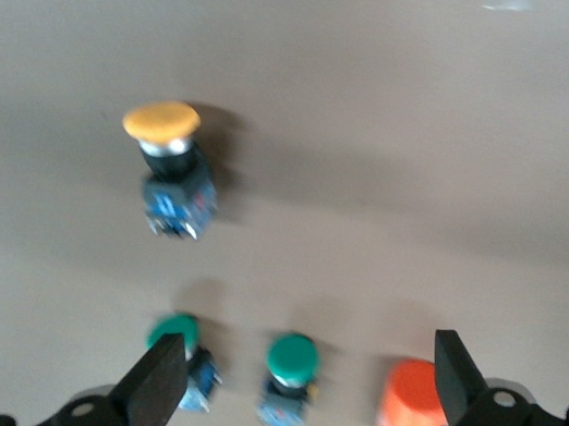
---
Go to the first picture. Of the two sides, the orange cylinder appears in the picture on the right.
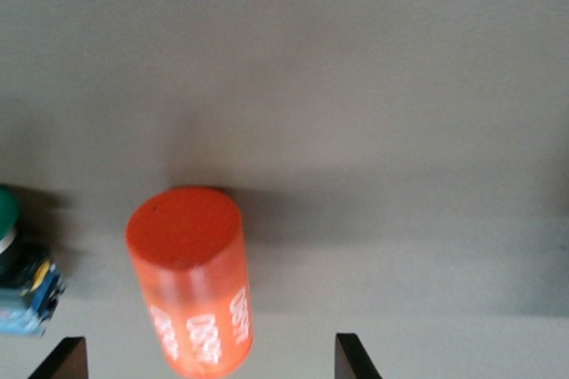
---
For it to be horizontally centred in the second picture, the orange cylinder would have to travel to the right.
